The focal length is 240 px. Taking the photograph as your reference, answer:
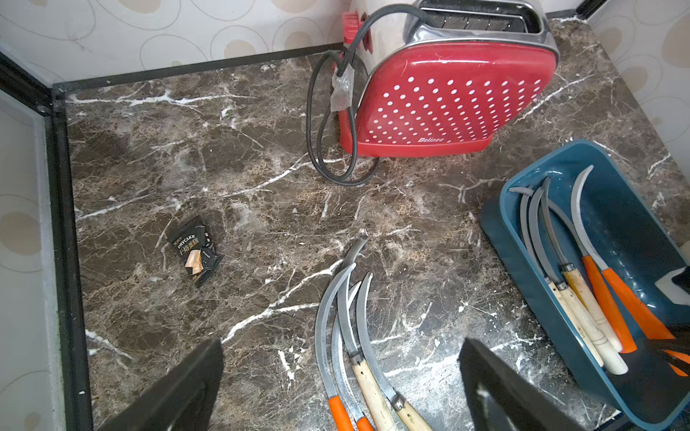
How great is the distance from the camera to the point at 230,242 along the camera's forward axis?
0.357 m

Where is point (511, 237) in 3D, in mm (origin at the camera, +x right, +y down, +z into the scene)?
(243, 30, 347)

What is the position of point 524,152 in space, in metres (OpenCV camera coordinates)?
(0.359, -0.116, 0.476)

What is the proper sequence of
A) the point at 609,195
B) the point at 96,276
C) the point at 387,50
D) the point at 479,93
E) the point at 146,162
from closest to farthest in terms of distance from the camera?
1. the point at 387,50
2. the point at 479,93
3. the point at 96,276
4. the point at 146,162
5. the point at 609,195

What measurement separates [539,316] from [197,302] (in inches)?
20.04

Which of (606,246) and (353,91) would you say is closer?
(353,91)

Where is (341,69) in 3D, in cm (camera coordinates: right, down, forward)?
(-0.1, -14.6, 25.9)

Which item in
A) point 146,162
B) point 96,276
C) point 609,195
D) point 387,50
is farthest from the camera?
point 609,195

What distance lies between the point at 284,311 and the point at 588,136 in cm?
68.6

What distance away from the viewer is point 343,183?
0.397 meters

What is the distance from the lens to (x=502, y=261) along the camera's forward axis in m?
0.411

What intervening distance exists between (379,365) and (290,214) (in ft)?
0.801

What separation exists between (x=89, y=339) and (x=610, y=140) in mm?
963

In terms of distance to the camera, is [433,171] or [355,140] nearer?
[355,140]

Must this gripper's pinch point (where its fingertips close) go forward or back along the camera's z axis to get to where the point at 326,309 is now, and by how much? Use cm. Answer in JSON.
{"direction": "forward", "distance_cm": 25.6}

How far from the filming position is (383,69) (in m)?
0.270

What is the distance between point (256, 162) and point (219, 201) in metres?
0.081

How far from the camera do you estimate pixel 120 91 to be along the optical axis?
39.2 cm

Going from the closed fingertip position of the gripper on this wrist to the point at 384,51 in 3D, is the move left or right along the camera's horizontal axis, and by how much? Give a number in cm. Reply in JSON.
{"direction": "right", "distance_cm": 4.7}

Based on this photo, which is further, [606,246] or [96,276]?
[606,246]

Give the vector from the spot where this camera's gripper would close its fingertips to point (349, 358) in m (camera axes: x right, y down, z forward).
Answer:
(0.010, 0.141, 0.248)

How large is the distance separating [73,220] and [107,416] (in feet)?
0.820

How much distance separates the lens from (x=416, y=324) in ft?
1.203

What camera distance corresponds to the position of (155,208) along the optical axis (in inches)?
13.97

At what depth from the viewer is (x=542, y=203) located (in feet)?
1.427

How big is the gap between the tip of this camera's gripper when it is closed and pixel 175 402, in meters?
0.054

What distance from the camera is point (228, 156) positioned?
389mm
